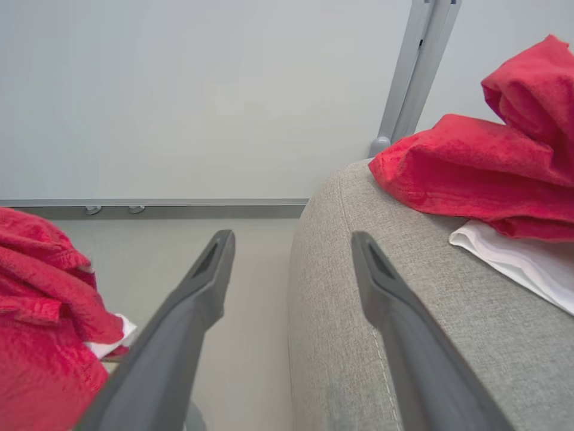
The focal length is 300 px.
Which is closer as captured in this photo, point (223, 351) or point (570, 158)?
point (570, 158)

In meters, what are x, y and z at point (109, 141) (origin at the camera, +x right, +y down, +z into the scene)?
(-0.349, -0.145, 0.563)

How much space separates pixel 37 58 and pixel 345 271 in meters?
0.591

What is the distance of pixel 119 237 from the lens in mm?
673

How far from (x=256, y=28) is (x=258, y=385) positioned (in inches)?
22.17

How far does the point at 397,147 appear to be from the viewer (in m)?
0.281

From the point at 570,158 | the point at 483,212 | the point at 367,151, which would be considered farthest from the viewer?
the point at 367,151

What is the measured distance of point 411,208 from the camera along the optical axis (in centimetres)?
25.2

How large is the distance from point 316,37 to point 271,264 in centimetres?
43.7

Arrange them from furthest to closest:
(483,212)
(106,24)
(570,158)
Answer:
(106,24) > (483,212) > (570,158)

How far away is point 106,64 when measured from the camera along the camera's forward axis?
1.550 ft

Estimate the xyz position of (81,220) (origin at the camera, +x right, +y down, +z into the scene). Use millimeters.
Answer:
(-510, 13, 708)

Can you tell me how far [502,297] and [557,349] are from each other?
3.7cm

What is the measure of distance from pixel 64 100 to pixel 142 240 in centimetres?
32.0

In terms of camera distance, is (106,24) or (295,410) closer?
(295,410)

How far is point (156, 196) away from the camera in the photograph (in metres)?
0.660

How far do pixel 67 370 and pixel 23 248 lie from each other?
100 mm

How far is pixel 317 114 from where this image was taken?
0.560 metres

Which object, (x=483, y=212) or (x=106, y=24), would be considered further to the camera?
(x=106, y=24)

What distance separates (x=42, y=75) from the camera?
47.2 cm

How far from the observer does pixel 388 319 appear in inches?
3.02

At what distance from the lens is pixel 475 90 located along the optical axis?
0.547m

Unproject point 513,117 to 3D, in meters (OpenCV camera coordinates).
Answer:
(0.136, -0.059, 0.174)
